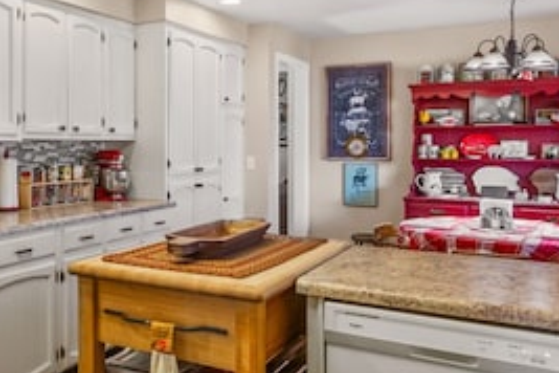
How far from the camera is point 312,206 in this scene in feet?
21.3

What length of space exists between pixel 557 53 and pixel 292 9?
7.68ft

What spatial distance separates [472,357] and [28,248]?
6.71 feet

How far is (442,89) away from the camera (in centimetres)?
576

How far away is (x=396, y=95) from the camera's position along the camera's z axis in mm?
6145

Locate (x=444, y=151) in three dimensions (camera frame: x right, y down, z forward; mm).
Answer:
(1392, -322, 5813)

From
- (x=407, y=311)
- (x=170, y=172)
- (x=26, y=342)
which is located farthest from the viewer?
(x=170, y=172)

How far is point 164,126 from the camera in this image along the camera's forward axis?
13.5ft

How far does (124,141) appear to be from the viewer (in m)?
4.24

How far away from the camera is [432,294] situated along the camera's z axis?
169cm

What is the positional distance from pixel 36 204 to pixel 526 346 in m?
2.81

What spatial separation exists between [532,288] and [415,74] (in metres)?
4.49

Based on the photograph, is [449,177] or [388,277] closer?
[388,277]

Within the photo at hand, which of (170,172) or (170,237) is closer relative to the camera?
(170,237)

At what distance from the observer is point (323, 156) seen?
6413 millimetres

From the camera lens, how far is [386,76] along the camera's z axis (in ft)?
20.1

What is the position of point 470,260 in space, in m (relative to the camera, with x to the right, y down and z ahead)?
(0.60, 0.24, 2.21)

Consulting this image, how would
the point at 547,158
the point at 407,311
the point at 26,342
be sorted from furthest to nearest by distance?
the point at 547,158 > the point at 26,342 > the point at 407,311

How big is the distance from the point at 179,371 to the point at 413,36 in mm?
4937

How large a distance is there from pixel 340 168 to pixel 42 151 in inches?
133

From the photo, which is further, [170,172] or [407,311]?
[170,172]

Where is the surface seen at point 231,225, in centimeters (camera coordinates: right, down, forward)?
(-19, 14, 225)

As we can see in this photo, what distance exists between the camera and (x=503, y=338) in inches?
63.9
